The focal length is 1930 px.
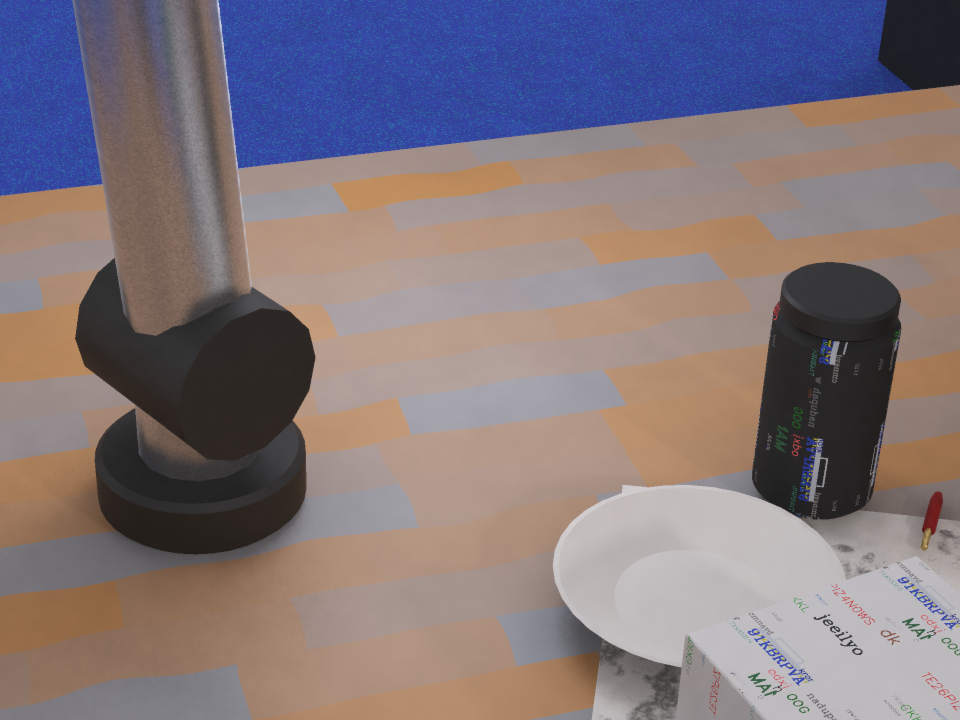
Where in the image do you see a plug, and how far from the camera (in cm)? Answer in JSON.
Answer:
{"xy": [931, 518], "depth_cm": 110.5}

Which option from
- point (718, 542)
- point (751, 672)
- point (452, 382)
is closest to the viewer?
point (751, 672)

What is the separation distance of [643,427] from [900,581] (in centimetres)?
28.7

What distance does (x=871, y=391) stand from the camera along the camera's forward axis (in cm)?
106.5

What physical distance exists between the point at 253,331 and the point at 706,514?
277mm

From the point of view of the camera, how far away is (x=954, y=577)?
3.520 feet

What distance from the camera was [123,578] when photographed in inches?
41.44

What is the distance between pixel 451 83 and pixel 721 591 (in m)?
2.532

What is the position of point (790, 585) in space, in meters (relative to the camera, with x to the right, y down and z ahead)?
(0.169, 0.122, 1.049)

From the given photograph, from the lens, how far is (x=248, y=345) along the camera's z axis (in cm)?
102.2

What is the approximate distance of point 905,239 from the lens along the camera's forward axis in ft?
4.611

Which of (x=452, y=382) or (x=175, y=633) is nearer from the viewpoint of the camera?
(x=175, y=633)

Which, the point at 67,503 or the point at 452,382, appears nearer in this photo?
the point at 67,503

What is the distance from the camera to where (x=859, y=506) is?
1112 millimetres

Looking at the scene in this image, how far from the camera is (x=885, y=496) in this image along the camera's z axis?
113.8 cm

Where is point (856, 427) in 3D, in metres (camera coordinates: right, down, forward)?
(0.209, 0.038, 1.074)

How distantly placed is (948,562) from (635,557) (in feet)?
0.582

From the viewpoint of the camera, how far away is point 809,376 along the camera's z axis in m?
1.059
